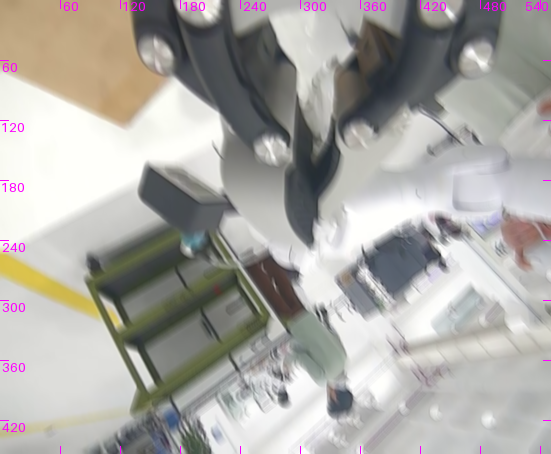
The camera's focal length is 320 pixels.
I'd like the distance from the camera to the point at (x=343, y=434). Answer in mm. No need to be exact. 5805 millimeters
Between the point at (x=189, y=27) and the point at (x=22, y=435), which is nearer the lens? The point at (x=189, y=27)
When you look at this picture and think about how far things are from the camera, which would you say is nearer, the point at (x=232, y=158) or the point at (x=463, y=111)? The point at (x=232, y=158)
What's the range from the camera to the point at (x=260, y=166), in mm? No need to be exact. 98 millimeters
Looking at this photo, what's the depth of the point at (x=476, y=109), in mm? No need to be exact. 641 millimeters
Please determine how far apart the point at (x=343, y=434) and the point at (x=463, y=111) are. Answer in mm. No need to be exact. 6656 millimeters
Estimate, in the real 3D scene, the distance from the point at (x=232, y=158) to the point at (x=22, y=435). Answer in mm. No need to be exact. 3914 millimeters
